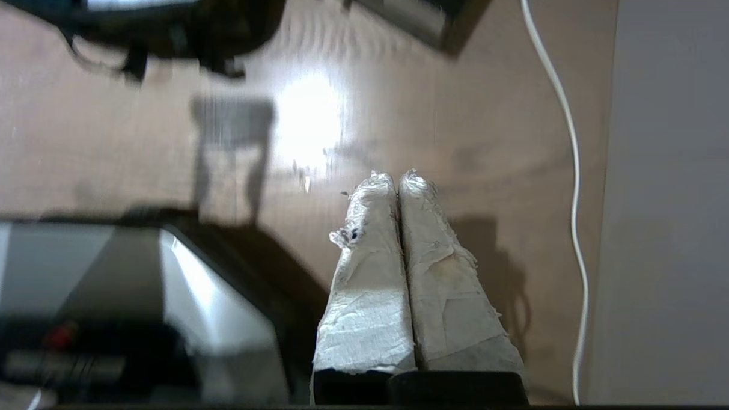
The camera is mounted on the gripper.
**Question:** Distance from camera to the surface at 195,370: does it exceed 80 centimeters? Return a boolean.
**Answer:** false

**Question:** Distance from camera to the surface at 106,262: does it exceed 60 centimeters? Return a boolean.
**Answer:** false

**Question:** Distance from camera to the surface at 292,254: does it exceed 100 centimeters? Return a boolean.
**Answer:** false

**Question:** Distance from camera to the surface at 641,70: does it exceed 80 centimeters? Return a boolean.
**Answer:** false

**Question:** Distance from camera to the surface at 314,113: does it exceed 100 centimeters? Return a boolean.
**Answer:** false

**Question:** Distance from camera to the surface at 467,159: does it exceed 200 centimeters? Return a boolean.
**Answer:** false

